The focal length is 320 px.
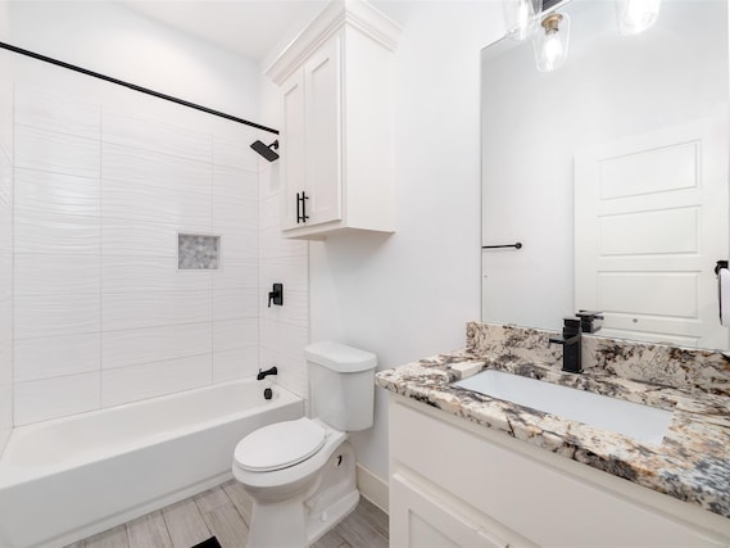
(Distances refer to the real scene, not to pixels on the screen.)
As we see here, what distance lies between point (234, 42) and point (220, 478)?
9.45 ft

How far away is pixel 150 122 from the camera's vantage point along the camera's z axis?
207 centimetres

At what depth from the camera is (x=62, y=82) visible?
1775mm

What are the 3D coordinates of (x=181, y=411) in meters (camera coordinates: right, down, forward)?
(-1.25, 0.93, 2.13)

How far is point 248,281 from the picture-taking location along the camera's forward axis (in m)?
2.50

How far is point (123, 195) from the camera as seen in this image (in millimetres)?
1961

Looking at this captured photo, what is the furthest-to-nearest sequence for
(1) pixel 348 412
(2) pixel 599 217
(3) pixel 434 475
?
(1) pixel 348 412 → (2) pixel 599 217 → (3) pixel 434 475

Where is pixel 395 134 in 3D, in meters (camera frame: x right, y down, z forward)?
(0.15, -0.68, 1.59)

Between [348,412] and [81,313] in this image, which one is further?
[81,313]

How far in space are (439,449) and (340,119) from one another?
1.29m

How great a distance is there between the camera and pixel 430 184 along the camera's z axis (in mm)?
1459

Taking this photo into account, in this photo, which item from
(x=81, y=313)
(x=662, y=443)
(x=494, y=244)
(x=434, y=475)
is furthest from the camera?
(x=81, y=313)

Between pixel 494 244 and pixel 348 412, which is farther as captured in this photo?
pixel 348 412

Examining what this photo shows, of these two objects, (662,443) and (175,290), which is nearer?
(662,443)

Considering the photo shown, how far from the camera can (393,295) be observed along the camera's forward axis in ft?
5.30

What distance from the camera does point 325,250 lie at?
1977 millimetres

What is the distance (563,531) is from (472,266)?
34.3 inches

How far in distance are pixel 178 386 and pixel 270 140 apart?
1.92 m

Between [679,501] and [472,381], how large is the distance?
55 cm

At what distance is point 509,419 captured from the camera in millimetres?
689

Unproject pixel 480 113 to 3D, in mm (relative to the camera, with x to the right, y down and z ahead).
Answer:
(450, -631, 1298)

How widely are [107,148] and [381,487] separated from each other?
252 cm

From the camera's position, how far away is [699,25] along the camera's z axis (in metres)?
0.89
